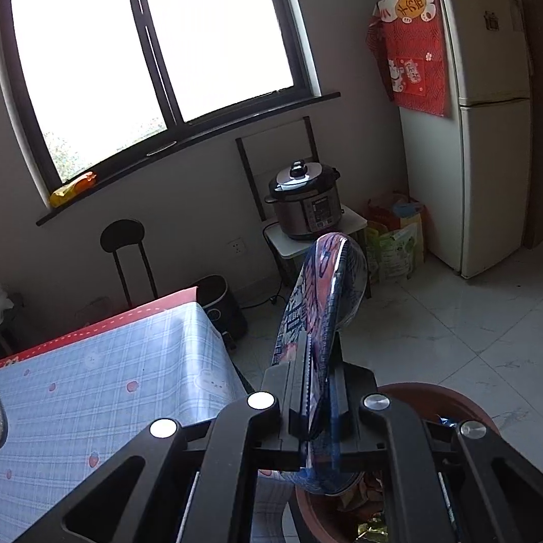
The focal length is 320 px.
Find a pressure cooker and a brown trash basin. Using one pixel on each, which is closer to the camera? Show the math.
Pressure cooker: pixel (306, 200), depth ≈ 116.9 cm
Brown trash basin: pixel (452, 398), depth ≈ 36.3 cm
Comparison: 36.3 < 116.9
Closer: brown trash basin
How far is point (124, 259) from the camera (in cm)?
133.5
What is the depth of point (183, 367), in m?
0.454
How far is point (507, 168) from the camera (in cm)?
120.6
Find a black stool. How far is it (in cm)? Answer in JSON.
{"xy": [122, 235], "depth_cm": 112.3}
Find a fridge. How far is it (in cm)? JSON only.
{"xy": [467, 123], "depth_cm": 103.2}
